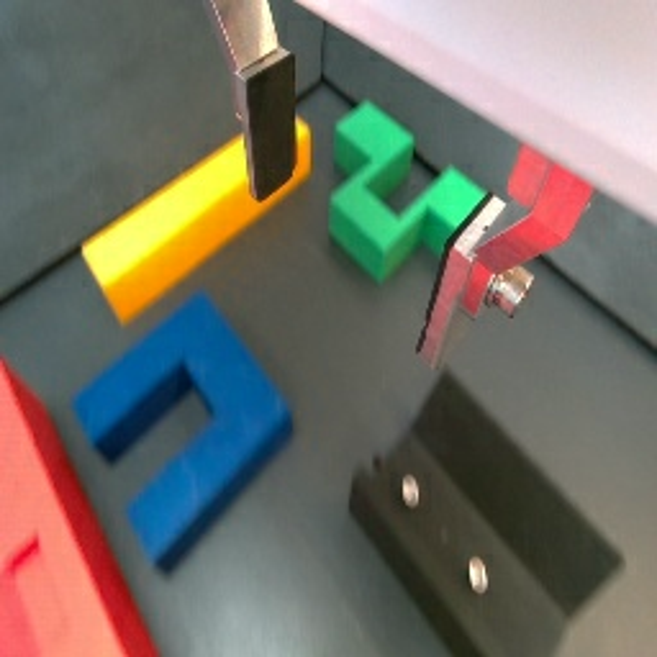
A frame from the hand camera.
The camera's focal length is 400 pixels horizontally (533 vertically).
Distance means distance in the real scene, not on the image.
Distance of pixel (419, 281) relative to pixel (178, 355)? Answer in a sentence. The straight-line distance between pixel (178, 355) and pixel (419, 281) is 19.4 cm.
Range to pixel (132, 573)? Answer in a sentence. The photo places pixel (132, 573) at a depth of 23.7 cm.
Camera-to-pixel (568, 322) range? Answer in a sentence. Measured from the camera, pixel (568, 322) is 31.7 cm away.
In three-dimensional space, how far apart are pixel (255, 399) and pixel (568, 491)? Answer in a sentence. The segment joining pixel (255, 399) and pixel (568, 491) has a length of 20.8 cm.
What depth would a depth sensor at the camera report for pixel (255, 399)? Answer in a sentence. Pixel (255, 399) sits 25.4 cm from the camera.
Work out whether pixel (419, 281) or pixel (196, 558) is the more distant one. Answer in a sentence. Seen from the camera, of pixel (419, 281) and pixel (196, 558) the further one is pixel (419, 281).
